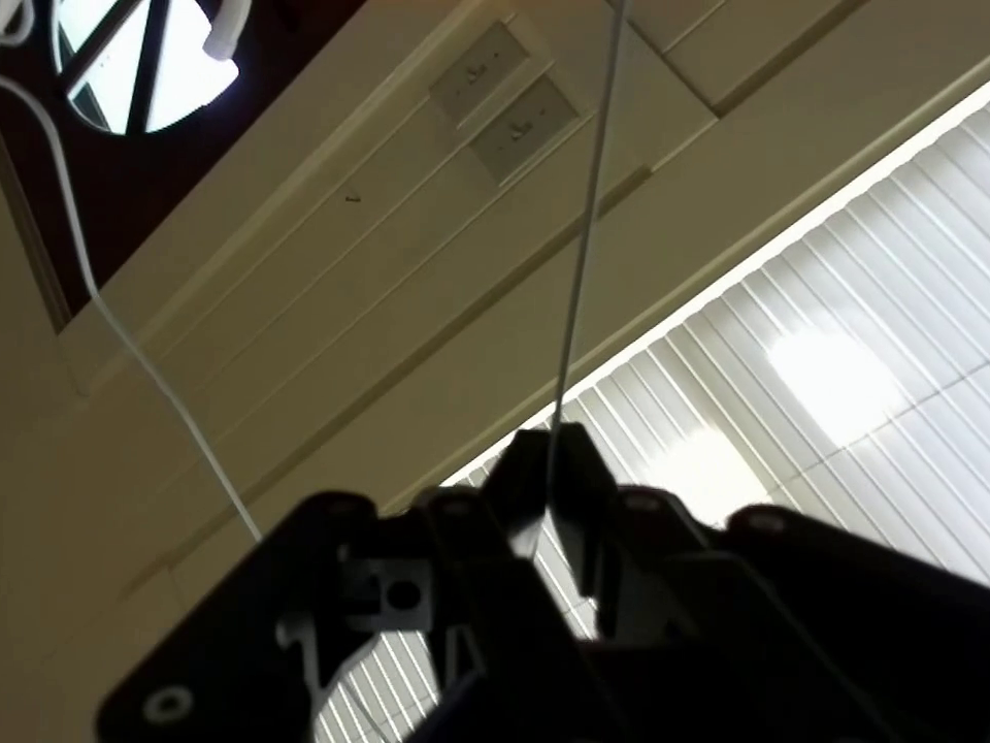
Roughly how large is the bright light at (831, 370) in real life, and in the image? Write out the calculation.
Physical span ~ 10.1 cm
Endpoints: (802, 334), (877, 426)
Apparent span = sqrt((877 - 802)**2 + (426 - 334)**2) = 119 px
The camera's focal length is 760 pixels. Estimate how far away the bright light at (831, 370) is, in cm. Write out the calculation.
Distance from the camera = focal length * physical span / apparent span = 760 * 10.1 / 119 = 64.5 cm
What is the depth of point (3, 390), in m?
1.271
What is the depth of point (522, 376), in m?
0.818
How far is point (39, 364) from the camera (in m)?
1.232
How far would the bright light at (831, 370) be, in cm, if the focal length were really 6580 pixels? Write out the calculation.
Distance from the camera = focal length * physical span / apparent span = 6580 * 10.1 / 119 = 558.5 cm
